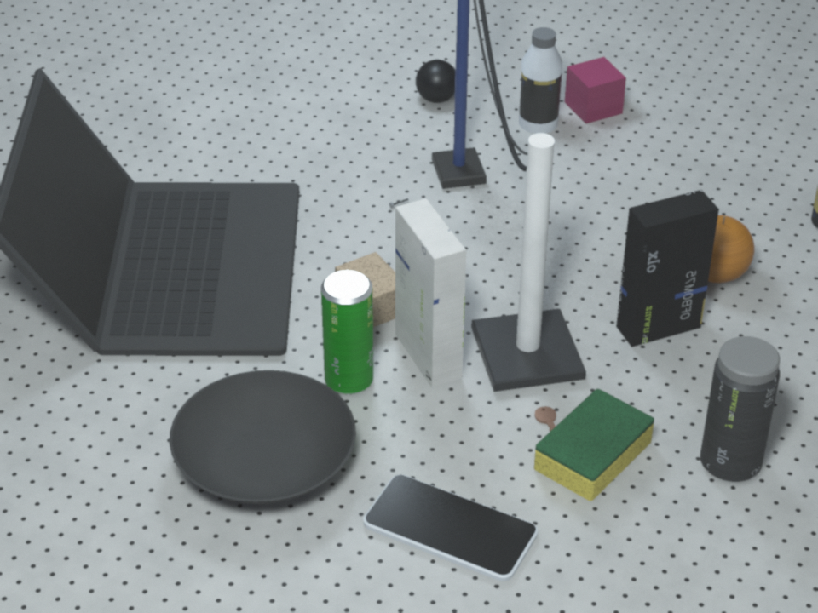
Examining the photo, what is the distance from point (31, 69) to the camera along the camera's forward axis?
2297 mm

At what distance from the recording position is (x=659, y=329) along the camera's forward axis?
6.148 feet

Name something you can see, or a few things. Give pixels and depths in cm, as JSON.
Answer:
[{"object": "can", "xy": [348, 331], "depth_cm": 175.3}, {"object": "key", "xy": [546, 416], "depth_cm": 178.6}]

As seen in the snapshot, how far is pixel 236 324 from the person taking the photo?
1883mm

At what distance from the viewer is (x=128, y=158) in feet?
7.02

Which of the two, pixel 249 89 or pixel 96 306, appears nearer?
pixel 96 306

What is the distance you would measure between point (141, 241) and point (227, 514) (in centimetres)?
43.8

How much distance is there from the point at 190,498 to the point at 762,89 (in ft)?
3.31

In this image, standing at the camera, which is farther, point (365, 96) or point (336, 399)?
point (365, 96)

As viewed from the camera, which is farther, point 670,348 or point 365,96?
point 365,96

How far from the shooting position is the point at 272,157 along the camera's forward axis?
7.037 feet

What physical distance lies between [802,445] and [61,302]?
2.596 feet

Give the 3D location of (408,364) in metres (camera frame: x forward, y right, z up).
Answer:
(1.852, 0.000, -0.063)

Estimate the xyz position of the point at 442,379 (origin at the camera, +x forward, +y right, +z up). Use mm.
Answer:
(1822, 36, -78)

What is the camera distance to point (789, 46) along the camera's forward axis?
92.43 inches

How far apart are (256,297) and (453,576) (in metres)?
0.45

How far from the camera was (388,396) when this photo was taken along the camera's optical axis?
181.4 centimetres

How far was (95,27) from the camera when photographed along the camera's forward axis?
2378mm
